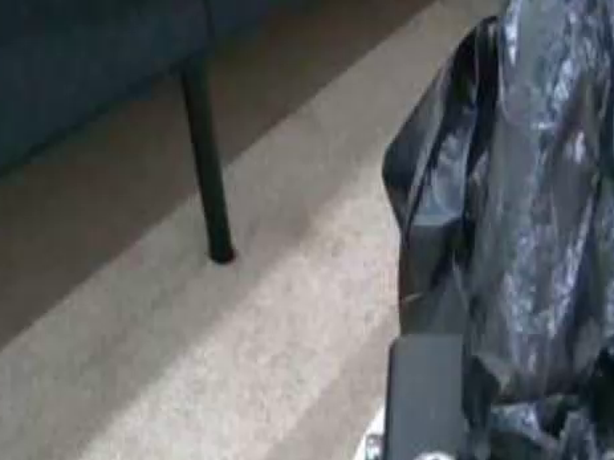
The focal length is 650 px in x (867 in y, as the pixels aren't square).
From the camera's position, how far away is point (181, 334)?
2.153ft

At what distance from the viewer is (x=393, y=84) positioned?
974mm

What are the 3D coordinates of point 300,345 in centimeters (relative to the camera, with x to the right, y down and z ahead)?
(-0.5, 8.5, 63.6)

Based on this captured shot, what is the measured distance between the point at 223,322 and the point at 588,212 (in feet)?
1.879

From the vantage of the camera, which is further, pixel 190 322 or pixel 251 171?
pixel 251 171

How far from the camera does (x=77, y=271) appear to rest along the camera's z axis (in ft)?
2.385

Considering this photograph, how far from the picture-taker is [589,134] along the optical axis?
115mm

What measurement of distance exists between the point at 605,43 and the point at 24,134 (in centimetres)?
46.1

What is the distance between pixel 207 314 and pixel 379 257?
0.622 feet

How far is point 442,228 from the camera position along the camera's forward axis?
142 mm

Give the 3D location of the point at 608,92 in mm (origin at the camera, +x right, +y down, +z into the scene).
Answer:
(58, -20, 118)

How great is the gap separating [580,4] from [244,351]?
1.771 ft

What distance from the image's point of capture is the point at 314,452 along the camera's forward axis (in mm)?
554

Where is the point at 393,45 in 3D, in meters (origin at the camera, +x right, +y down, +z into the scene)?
(0.142, -0.221, 1.058)

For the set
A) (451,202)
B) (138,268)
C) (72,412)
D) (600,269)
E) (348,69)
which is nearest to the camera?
(600,269)

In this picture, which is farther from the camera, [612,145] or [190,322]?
[190,322]

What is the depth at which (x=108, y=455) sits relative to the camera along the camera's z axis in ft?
1.860

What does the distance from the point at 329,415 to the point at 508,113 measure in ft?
1.573

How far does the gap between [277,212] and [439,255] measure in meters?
0.641

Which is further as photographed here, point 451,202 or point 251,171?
point 251,171

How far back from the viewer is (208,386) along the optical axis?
0.610 m

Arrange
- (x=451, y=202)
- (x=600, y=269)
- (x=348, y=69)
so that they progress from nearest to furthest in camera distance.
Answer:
1. (x=600, y=269)
2. (x=451, y=202)
3. (x=348, y=69)

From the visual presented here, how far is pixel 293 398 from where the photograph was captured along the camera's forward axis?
1.951 feet
